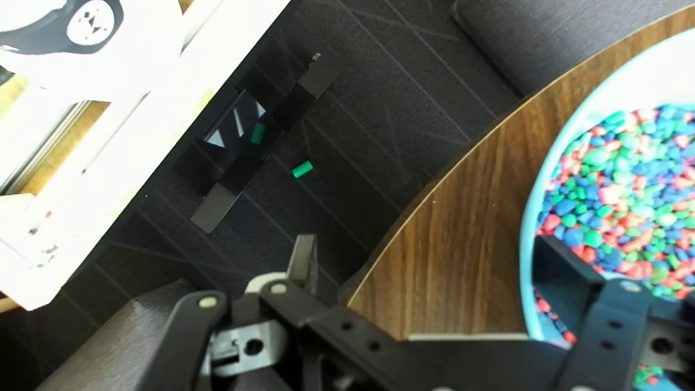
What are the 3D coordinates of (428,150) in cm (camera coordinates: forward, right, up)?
(124.9, 24.3, 15.0)

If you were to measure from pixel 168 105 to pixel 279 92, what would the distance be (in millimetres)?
819

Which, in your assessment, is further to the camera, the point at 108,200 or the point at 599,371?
the point at 108,200

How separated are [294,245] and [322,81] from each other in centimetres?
50.1

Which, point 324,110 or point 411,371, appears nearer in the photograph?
point 411,371

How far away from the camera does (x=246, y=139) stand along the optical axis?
0.79m

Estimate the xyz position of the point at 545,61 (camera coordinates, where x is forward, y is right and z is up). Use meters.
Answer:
(1.011, 0.495, 0.347)

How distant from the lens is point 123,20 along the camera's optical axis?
1.095 feet

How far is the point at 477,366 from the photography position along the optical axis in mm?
87

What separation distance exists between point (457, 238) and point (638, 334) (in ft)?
0.38

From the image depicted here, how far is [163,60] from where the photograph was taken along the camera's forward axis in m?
0.41

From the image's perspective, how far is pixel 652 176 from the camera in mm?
206

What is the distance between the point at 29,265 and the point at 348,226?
0.88 metres

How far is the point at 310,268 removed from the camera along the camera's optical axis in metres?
0.13

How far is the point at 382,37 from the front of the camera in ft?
4.06

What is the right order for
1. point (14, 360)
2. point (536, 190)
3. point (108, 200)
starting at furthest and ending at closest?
point (14, 360) → point (108, 200) → point (536, 190)

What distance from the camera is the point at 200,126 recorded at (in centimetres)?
51.9

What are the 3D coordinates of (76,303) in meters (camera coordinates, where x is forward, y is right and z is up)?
(1.230, -0.846, -0.326)

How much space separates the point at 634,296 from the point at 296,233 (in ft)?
3.82

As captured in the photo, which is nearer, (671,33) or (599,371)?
(599,371)

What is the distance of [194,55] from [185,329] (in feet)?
1.33

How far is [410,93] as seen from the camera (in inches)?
48.97

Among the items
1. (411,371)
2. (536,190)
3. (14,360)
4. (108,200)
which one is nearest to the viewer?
(411,371)
